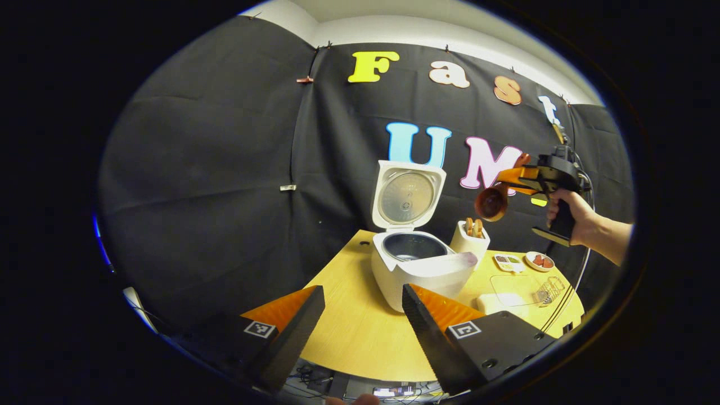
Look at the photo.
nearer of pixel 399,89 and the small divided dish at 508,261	the small divided dish at 508,261
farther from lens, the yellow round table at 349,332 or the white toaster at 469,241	the white toaster
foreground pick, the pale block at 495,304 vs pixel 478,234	the pale block at 495,304
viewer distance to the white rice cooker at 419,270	0.34 meters
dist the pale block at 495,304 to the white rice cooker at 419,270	0.33 meters
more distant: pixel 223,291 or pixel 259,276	pixel 259,276
